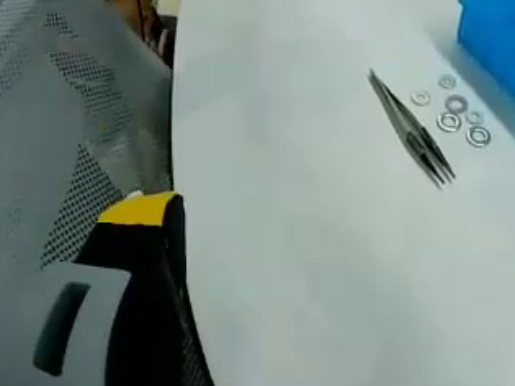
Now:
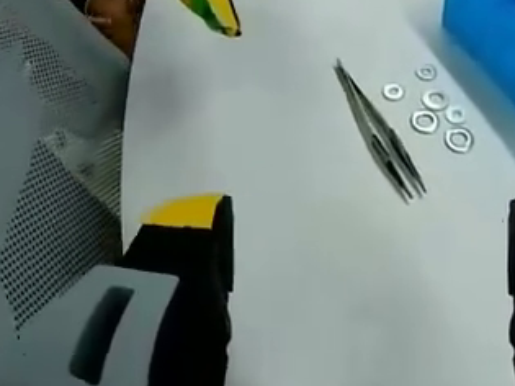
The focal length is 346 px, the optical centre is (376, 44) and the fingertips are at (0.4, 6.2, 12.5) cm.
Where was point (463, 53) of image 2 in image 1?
[476, 65]
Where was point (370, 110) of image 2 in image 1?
[404, 112]
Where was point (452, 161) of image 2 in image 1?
[474, 153]
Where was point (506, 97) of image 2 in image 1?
[514, 101]
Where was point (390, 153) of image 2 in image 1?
[424, 146]
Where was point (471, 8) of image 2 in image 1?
[483, 27]
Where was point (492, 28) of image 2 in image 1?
[501, 44]
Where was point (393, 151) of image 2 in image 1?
[425, 145]
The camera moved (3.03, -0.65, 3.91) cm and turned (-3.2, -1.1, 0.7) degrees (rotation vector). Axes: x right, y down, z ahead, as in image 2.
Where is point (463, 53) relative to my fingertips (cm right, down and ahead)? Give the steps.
Match in image 1: (476, 65)
Lens distortion: too large to triangulate
Depth by eye ≈ 28.1 cm
Right of the camera = (x - centre x) · depth / focal length = (463 - 376) · 28.1 / 346 = 7.1 cm
Down from the camera = (y - centre y) · depth / focal length = (53 - 44) · 28.1 / 346 = 0.7 cm
From the fingertips = (right, down, depth) - fingertips = (7.1, 0.7, 28.1) - (0.4, 6.2, 12.5) = (6.7, -5.5, 15.6) cm
Is that point where the fingertips would close? no
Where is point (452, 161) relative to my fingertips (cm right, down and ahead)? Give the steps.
Match in image 1: (474, 153)
Lens distortion: too large to triangulate
Depth by eye ≈ 20.5 cm
Right of the camera ≈ 4.7 cm
Down from the camera ≈ 7.3 cm
From the fingertips = (right, down, depth) - fingertips = (4.7, 7.3, 20.5) - (0.4, 6.2, 12.5) = (4.3, 1.1, 8.0) cm
Is that point where the fingertips would close? no
